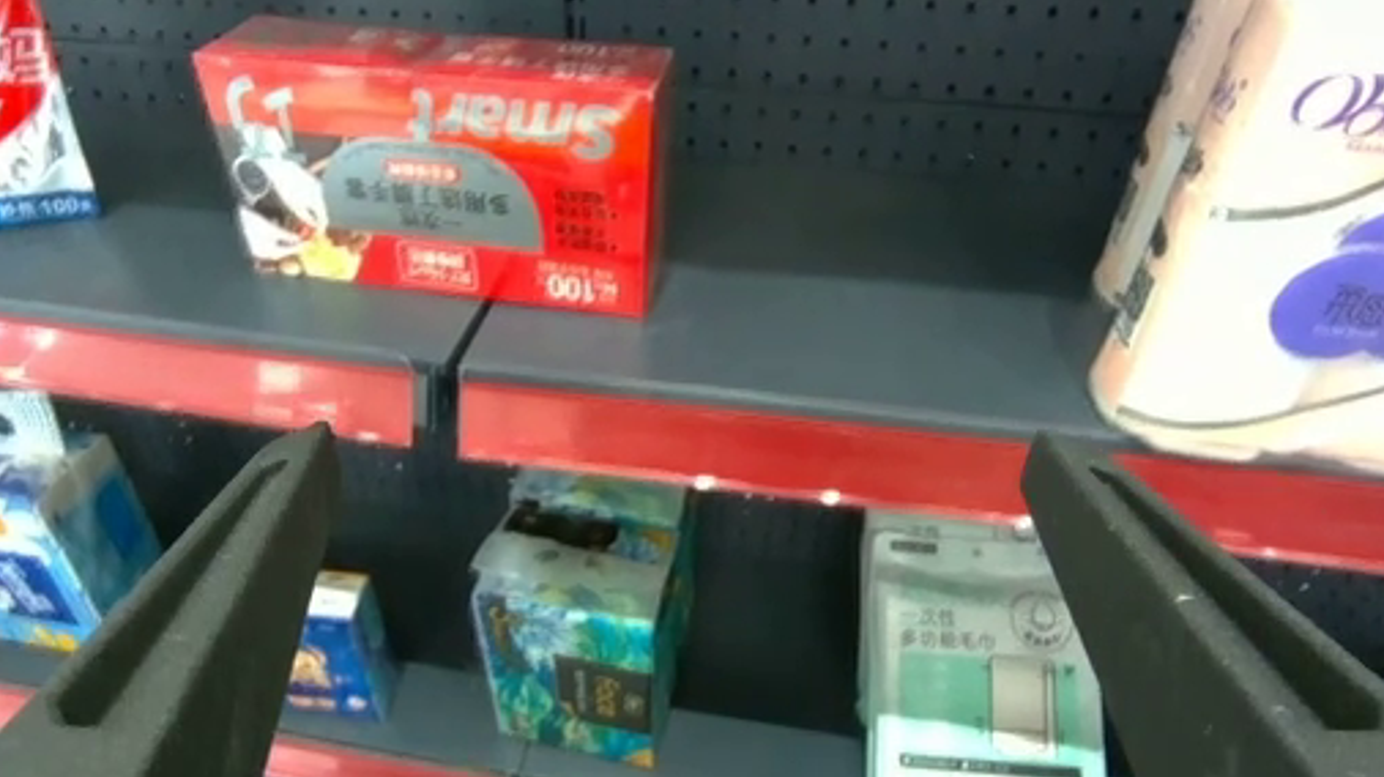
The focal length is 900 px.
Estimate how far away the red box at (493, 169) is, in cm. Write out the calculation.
True span: about 23.0 cm
Endpoints: (223, 148), (663, 183)
Span in pixels = sqrt((663 - 223)^2 + (183 - 148)^2) = 441 px
Depth = focal length * true span / span in pixels = 900 * 23.0 / 441 = 46.9 cm
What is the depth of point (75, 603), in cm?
70.5
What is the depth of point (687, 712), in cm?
76.3
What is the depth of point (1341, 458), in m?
0.399
